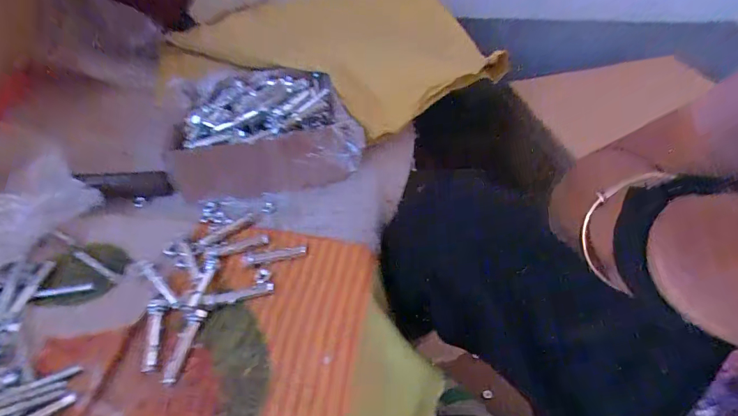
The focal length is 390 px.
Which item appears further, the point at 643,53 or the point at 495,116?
the point at 643,53

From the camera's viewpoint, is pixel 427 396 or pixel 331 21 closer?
pixel 427 396

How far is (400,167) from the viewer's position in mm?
476

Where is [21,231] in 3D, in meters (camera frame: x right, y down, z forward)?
(-0.291, 0.020, 0.327)

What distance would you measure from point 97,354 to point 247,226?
153mm

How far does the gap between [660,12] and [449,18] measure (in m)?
0.562

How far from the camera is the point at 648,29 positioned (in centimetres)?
82.2

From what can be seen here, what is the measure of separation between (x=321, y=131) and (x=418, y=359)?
8.84 inches

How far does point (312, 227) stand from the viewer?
38.5 centimetres

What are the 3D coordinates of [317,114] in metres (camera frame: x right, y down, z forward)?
(-0.050, -0.092, 0.384)

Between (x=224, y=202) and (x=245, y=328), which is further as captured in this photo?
(x=224, y=202)

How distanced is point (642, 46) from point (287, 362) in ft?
3.155

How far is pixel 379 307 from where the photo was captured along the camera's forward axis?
13.72 inches

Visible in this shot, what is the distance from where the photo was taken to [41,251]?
35.6 centimetres

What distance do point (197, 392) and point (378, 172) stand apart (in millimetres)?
272

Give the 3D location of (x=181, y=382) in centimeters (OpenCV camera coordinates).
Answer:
(-13.9, 12.9, 28.8)

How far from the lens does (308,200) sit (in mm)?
407

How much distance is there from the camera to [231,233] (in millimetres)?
374

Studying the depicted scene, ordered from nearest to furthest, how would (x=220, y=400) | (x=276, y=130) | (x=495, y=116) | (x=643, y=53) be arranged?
(x=220, y=400) < (x=276, y=130) < (x=495, y=116) < (x=643, y=53)

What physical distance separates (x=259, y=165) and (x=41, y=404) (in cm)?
24.4

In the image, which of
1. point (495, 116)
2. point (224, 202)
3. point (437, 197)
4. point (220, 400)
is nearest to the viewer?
point (220, 400)

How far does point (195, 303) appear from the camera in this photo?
1.050 feet

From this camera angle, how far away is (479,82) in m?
0.577
